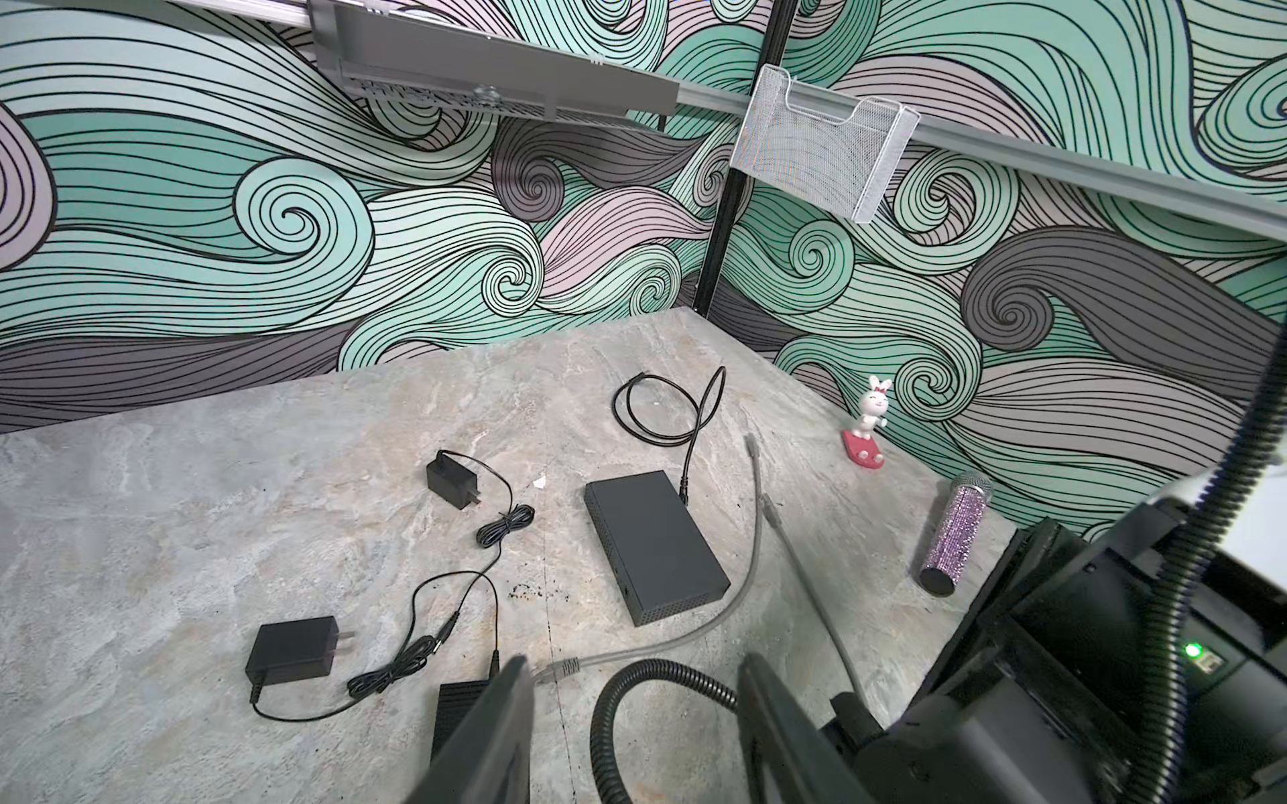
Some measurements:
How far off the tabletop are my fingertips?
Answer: The tips are 303 mm up.
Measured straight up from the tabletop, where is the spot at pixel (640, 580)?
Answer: Its height is 28 mm.
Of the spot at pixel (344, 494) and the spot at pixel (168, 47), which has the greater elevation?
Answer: It's the spot at pixel (168, 47).
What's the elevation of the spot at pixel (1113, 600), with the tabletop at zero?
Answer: Its height is 267 mm.
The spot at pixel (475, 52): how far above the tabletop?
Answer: It's 378 mm up.
